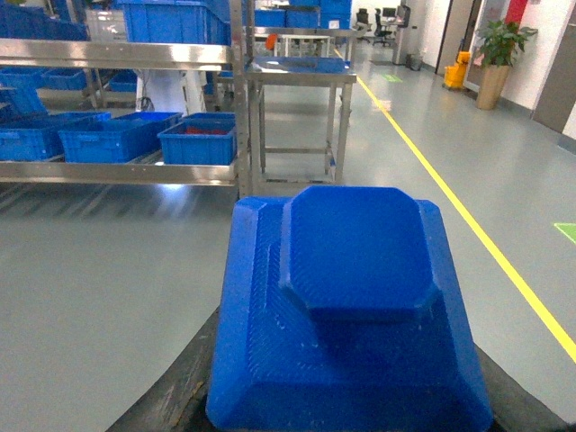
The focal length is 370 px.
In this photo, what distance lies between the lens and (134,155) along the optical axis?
6.313 ft

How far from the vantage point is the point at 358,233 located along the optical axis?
63mm

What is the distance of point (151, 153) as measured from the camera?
2076 mm

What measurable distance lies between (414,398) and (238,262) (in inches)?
1.52

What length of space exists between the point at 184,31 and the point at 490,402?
1736 millimetres

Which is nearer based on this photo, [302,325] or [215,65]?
[302,325]

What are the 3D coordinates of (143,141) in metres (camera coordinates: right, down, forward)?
(-0.850, -0.469, 2.018)

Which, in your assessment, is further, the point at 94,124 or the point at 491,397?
the point at 94,124

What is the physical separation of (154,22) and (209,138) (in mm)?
527

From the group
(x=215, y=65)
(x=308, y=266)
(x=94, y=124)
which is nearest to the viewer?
(x=308, y=266)

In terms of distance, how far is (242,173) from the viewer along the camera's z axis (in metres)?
1.975

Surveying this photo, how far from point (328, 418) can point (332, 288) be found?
0.025m

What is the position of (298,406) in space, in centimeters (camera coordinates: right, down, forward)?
(0.0, 3.1, 6.1)

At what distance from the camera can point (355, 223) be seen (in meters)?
0.064

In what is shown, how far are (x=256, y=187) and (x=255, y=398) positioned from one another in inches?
81.99

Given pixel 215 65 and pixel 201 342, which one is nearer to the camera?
pixel 201 342

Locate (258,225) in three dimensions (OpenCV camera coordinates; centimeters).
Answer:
(-0.7, 0.0, 7.1)

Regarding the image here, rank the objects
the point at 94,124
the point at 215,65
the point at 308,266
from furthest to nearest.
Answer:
the point at 94,124, the point at 215,65, the point at 308,266

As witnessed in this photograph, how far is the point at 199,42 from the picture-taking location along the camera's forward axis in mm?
1522

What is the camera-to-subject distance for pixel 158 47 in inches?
59.39

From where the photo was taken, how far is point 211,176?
6.022ft

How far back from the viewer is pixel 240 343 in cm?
6.1
